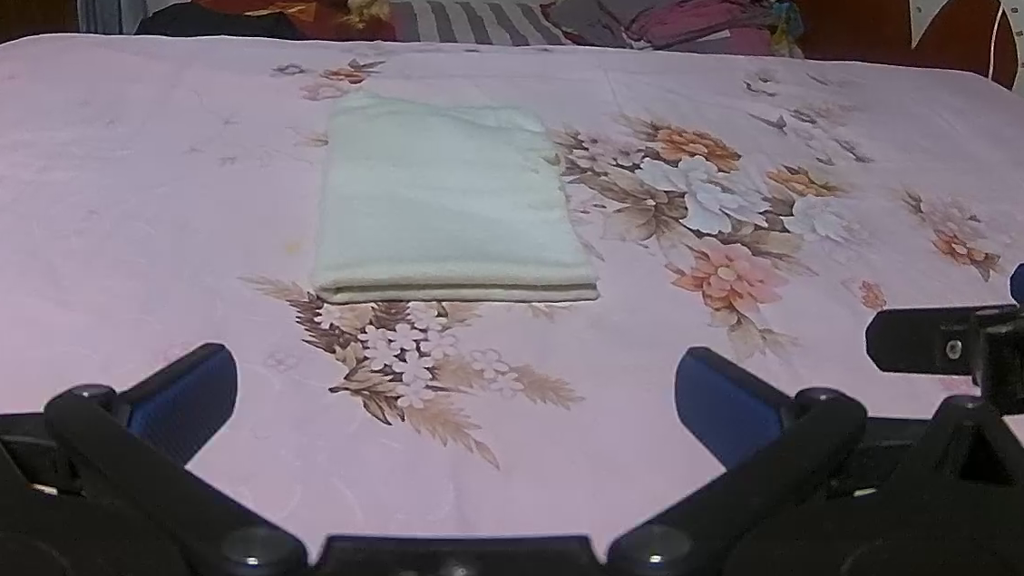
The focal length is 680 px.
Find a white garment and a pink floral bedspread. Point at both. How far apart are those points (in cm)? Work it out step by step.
White garment: at (442, 203), depth ~ 48.4 cm
Pink floral bedspread: at (79, 208), depth ~ 47.6 cm
Offset in the image plane ~ 28.9 cm
Depth offset = 48.4 - 47.6 = 0.8 cm
Straight-line distance = sqrt(offset in the image plane**2 + depth offset**2) = sqrt(28.9**2 + 0.8**2) = 28.9 cm
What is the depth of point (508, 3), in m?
2.265
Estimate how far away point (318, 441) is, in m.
0.318
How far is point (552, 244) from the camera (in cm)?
45.9
